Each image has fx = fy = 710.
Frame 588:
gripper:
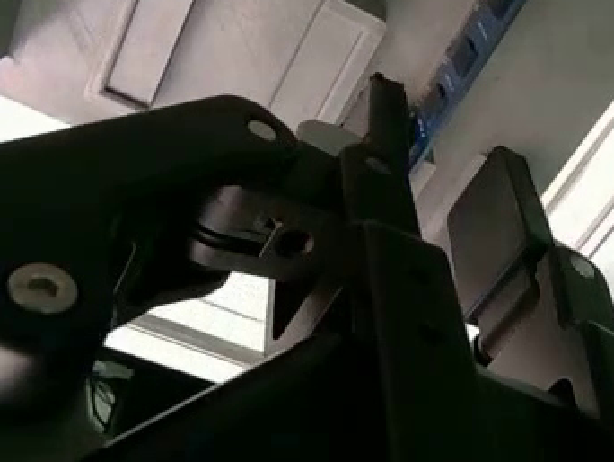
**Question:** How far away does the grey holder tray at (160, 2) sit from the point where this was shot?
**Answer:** By my estimate, the grey holder tray at (160, 2) is 7.3 inches from the camera.

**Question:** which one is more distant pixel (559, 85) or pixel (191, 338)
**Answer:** Comparing pixel (559, 85) with pixel (191, 338), the object at greater depth is pixel (191, 338).

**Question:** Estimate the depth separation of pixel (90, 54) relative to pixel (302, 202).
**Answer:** Relative to pixel (302, 202), pixel (90, 54) is further back by 3.7 inches.

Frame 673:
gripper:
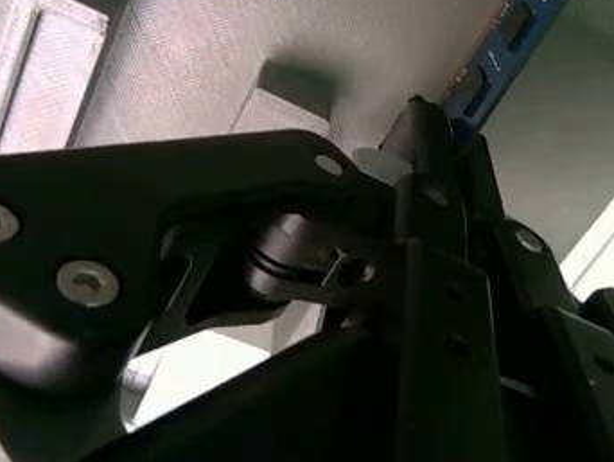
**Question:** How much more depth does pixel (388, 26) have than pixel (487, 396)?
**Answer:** Depth-wise, pixel (388, 26) exceeds pixel (487, 396) by 2.7 inches.

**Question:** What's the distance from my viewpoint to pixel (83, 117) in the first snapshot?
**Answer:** Along the camera's viewing axis, pixel (83, 117) in the first snapshot is 8.5 inches out.

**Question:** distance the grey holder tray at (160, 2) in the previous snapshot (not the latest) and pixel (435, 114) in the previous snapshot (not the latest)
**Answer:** Pixel (435, 114) in the previous snapshot (not the latest) lies at a distance from the grey holder tray at (160, 2) in the previous snapshot (not the latest) of about 3.0 inches.

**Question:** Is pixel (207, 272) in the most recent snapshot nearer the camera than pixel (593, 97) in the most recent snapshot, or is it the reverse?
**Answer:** Of pixel (207, 272) in the most recent snapshot and pixel (593, 97) in the most recent snapshot, nearest the camera position is pixel (207, 272) in the most recent snapshot.

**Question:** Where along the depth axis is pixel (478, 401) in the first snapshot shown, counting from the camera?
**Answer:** The range from the camera to pixel (478, 401) in the first snapshot shown is 3.1 inches.

